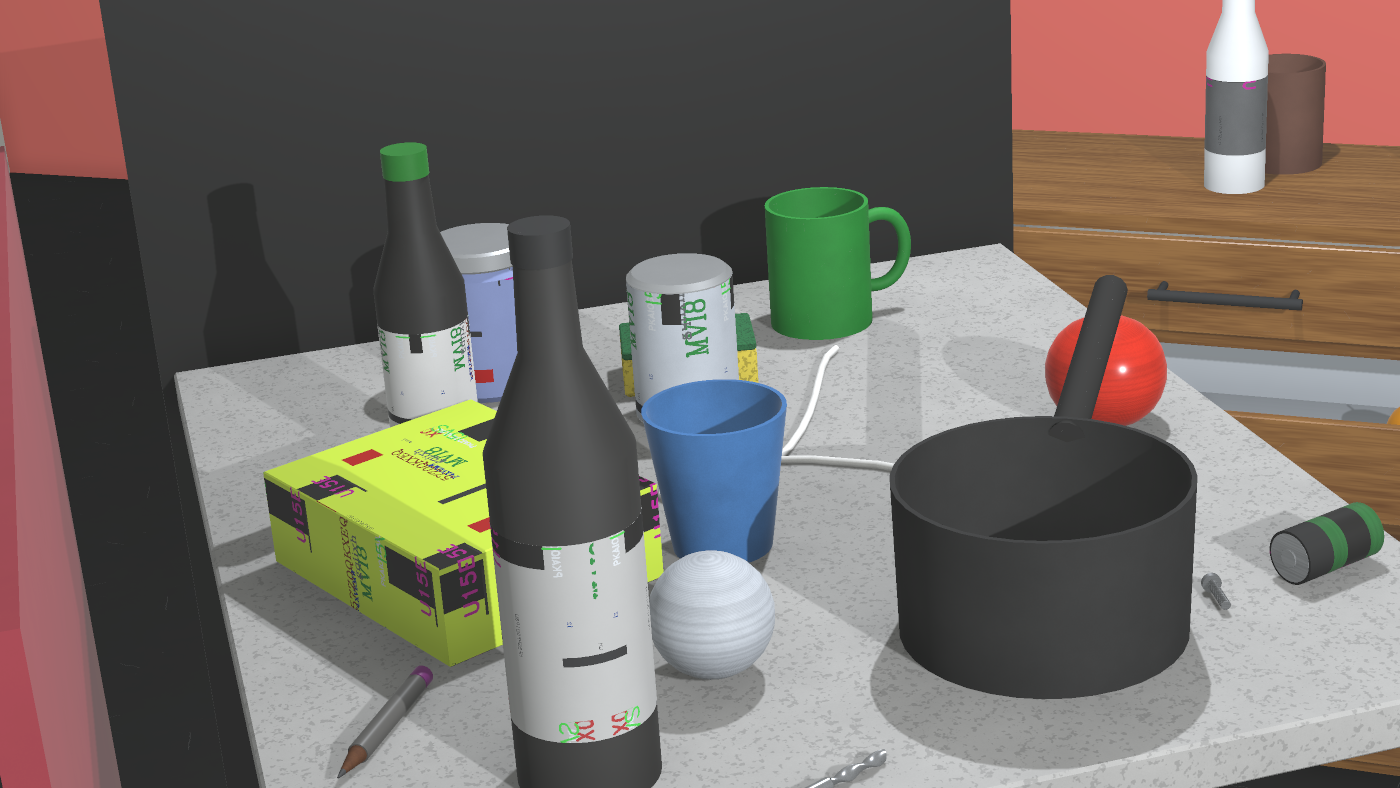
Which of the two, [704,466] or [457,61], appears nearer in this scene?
[704,466]

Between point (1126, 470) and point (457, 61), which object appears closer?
point (1126, 470)

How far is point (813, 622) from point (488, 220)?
23.14 inches

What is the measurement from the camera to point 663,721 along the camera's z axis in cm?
126.7

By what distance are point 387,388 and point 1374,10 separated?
2.609 metres

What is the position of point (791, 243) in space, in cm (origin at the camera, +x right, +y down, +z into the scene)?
(6.9, -11.3, 175.7)

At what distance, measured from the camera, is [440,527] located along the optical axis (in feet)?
4.477

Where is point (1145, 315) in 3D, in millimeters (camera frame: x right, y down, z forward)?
(442, -78, 2319)

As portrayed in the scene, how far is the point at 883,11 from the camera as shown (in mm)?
1859

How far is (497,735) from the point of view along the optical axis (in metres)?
1.264

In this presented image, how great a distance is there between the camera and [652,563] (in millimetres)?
1419

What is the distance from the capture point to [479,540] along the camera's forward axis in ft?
4.413

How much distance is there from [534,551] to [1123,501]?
0.406 m

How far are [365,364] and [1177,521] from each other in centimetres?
75.0

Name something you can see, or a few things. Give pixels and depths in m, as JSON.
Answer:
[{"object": "bottle", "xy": [568, 543], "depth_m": 1.132}, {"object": "bolt", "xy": [1214, 588], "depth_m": 1.352}]

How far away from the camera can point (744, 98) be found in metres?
1.853

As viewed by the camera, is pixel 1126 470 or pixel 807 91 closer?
pixel 1126 470

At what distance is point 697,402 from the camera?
146.8 centimetres
